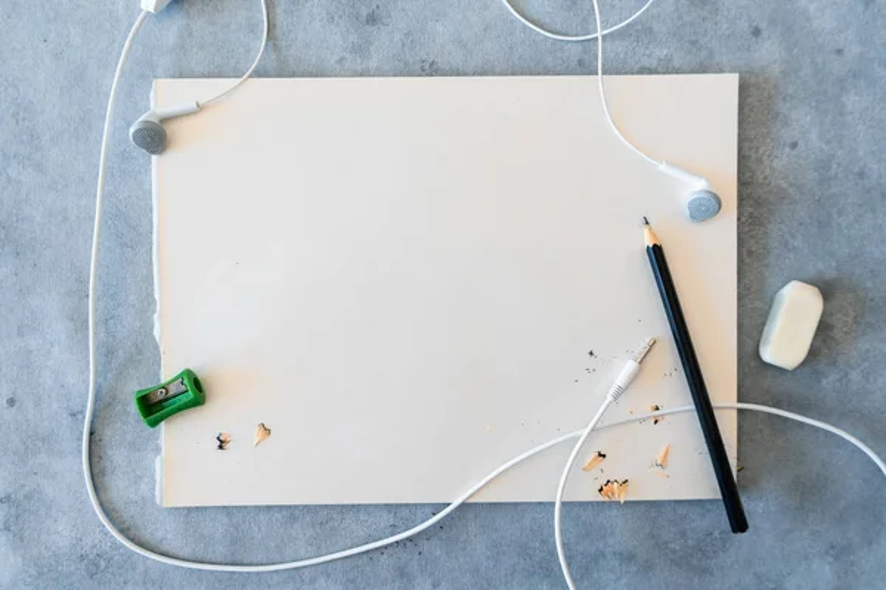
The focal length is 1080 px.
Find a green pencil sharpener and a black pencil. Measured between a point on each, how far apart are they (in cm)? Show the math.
Green pencil sharpener: pixel (170, 397), depth ≈ 52.1 cm
Black pencil: pixel (696, 382), depth ≈ 51.0 cm
Difference in the image plane ≈ 25.1 cm
Depth difference = 52.1 - 51.0 = 1.1 cm
Straight-line distance = √(difference in the image plane² + depth difference²) = √(25.1² + 1.1²) = 25.1 cm
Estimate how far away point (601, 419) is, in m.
0.522
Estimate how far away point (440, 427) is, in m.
0.522
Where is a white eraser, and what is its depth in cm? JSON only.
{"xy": [792, 325], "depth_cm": 51.8}
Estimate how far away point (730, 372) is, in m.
0.521
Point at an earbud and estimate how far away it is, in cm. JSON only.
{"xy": [154, 126], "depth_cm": 51.6}
